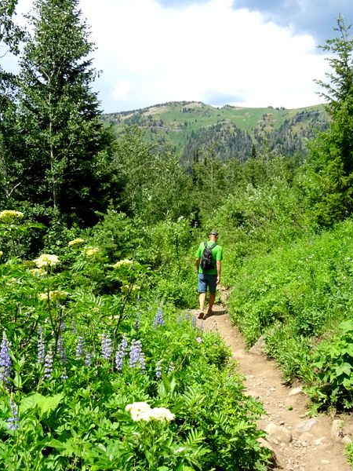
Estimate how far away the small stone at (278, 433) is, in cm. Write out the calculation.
Edge pixels: (265, 428), (291, 441)
Actual span ≈ 37.0 cm
Apparent span = √((291 − 265)² + (441 − 428)²) = 29 px
Focal length ≈ 340 px
Distance from the camera = focal length × actual span / apparent span = 340 × 37.0 / 29 = 433.8 cm
